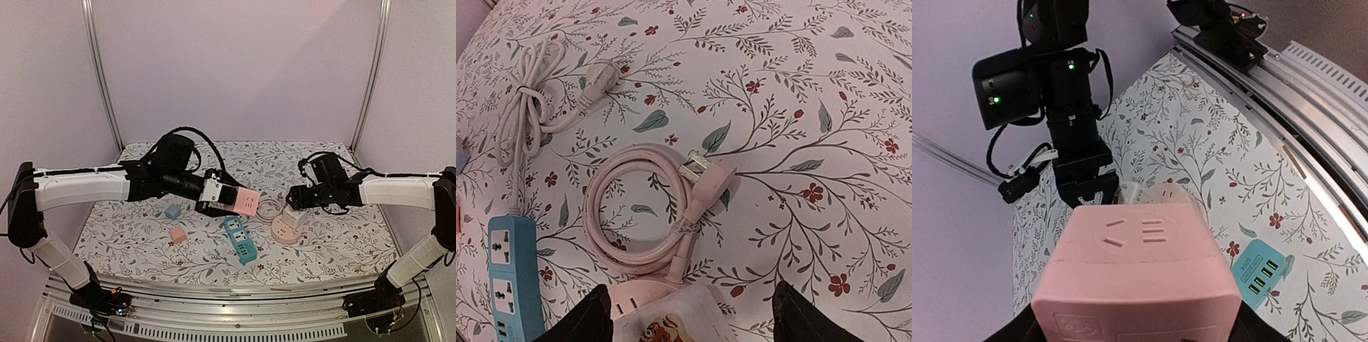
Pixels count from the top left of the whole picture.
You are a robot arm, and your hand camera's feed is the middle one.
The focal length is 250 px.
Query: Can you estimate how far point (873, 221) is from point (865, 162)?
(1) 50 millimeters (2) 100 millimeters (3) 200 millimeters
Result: (1) 50 millimeters
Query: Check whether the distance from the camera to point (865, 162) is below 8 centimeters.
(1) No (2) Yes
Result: (1) No
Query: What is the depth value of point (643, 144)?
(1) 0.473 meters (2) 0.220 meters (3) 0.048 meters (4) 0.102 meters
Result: (2) 0.220 meters
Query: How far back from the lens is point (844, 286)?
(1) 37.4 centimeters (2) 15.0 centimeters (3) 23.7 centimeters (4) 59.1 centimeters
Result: (2) 15.0 centimeters
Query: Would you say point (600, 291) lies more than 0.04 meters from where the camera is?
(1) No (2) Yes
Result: (2) Yes
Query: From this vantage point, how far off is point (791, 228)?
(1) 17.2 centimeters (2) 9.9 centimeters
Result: (1) 17.2 centimeters
